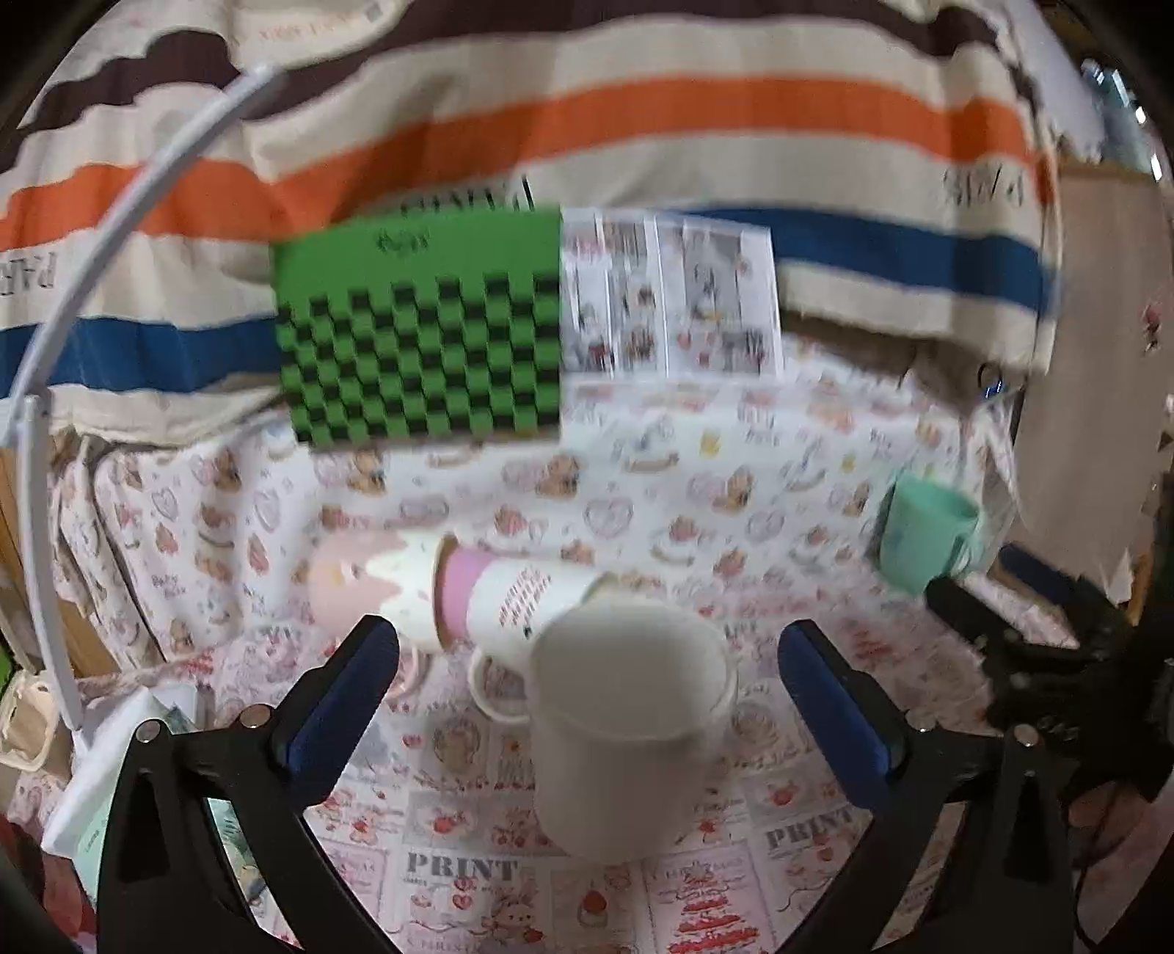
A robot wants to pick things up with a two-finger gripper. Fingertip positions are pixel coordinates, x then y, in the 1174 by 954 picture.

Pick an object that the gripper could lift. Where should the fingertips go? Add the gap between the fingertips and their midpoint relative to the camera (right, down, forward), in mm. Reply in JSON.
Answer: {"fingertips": [[513, 699], [741, 723]], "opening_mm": 90, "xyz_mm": [16, 86, 157]}

